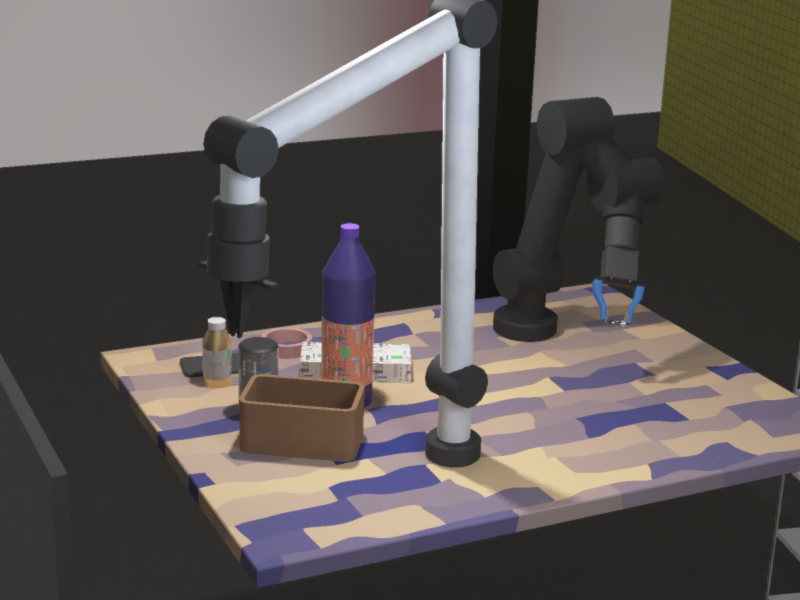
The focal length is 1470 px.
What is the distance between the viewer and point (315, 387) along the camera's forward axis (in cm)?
238.0

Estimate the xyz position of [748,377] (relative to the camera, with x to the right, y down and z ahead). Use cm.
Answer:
(63.1, 14.0, 266.5)

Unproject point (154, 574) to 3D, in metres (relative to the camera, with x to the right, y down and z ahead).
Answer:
(-0.579, 0.647, 3.470)

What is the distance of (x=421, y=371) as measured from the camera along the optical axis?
2644 millimetres

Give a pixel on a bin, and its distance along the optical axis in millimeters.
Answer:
(301, 422), 2285 millimeters

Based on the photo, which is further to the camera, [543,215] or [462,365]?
[543,215]

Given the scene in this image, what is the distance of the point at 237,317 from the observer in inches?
76.80

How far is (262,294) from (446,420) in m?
3.041

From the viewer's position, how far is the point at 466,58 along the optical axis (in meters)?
2.070

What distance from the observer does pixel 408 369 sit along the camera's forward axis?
2585mm

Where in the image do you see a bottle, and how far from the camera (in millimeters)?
[348,313], 2416 millimeters

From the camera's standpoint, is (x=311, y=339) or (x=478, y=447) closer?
(x=478, y=447)

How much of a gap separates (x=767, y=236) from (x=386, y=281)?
1719 mm

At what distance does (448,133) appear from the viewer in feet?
6.950

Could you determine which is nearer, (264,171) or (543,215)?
(264,171)

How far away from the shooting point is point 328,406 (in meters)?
2.389

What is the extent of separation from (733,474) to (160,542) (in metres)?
1.734

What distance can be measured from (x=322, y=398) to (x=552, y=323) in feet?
1.966

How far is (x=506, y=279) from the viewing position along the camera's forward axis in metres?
2.782
